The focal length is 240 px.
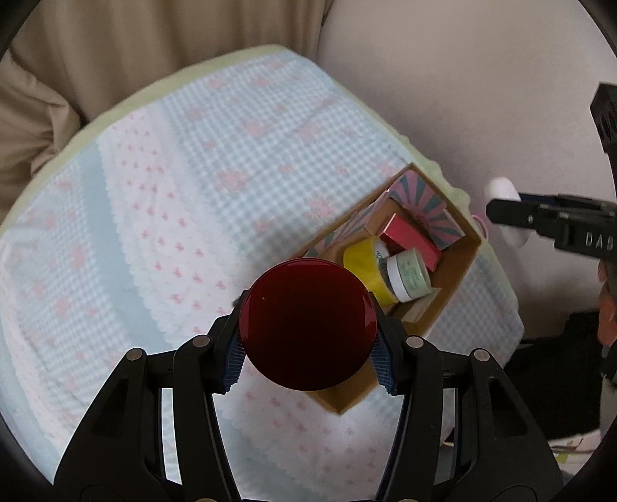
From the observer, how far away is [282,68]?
483 millimetres

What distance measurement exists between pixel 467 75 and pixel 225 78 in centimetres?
57.6

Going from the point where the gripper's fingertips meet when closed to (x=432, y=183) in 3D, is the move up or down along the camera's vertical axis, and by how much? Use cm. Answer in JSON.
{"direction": "up", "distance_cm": 11.4}

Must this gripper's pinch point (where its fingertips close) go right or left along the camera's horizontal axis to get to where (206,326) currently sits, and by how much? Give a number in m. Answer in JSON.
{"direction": "left", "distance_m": 0.149}

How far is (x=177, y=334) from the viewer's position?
0.966ft

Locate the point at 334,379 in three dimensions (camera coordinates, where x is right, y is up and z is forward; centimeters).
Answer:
(1.0, -5.4, 7.9)

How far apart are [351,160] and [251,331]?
0.406m

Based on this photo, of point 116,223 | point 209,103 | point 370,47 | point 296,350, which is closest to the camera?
point 296,350

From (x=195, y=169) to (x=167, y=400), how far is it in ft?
1.287

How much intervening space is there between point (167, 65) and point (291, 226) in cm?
63.1

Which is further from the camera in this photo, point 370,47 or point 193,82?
point 370,47

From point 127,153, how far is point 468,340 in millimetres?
761

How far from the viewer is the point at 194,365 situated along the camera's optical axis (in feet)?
0.199

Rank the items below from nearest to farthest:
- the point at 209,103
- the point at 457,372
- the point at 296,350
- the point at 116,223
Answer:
1. the point at 457,372
2. the point at 296,350
3. the point at 116,223
4. the point at 209,103

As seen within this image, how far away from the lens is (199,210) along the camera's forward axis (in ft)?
1.179

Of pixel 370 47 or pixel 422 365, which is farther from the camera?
pixel 370 47

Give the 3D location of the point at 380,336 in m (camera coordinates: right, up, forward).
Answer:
(0.027, -0.038, 0.083)

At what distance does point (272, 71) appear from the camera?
47.4cm

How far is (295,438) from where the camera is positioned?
26.2 cm

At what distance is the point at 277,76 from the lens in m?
0.469

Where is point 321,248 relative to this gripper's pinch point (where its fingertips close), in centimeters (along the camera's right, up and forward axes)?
(1.5, 2.2, 17.4)

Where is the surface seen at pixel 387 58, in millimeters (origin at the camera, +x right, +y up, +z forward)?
(222, 511, 509)

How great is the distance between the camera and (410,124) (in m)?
0.614

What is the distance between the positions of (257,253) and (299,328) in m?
0.282

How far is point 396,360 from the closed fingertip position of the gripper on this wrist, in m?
0.069

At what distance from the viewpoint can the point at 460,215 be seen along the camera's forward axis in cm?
29.8

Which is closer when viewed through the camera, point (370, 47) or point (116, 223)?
point (116, 223)
